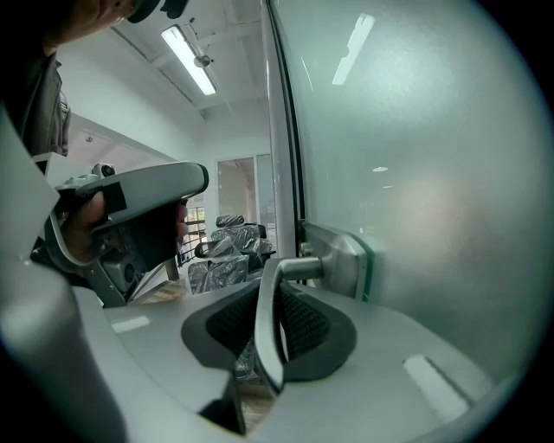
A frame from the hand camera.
Looking at this photo, what's the depth of the spot at (232, 211)? [m]
Answer: 3.22
If I'm looking through this camera, how far away is the spot at (258, 165)? [m]
Answer: 2.94
How far would I have to move to get from the spot at (266, 201) to the spot at (215, 144) in a straight line? [m]
Answer: 1.91
I'd like the distance from the camera to the spot at (215, 144). [m]
Answer: 2.80
For this image, determine the depth of the spot at (266, 201). [m]
Answer: 3.11
